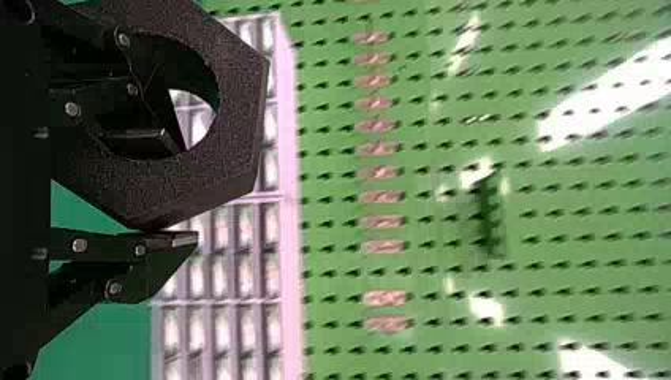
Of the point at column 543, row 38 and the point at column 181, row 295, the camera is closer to the point at column 181, row 295.
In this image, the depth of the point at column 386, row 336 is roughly 66.3 cm.
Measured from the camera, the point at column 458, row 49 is 71.8 cm away.
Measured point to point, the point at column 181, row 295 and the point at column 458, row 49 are 71.2 cm apart.
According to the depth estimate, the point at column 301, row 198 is 71.2 cm from the camera.
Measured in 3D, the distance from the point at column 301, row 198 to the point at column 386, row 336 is 32.1 cm.
